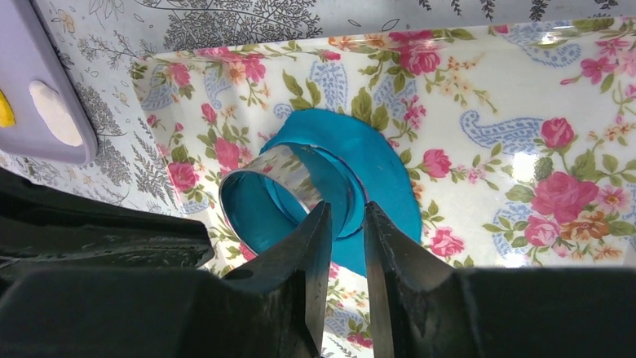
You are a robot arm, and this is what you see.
Question: Does the dough at [49, 103] show up to the left of the hand in the frame? Reply YES or NO.
Answer: YES

Question: camera frame: the location of the purple tray at [29, 64] relative to the dough at [49, 103], as left/right, up/down, forward/back distances? (Unit: cm) A rough figure will do.
Answer: 1 cm to the left, 3 cm up, 1 cm back

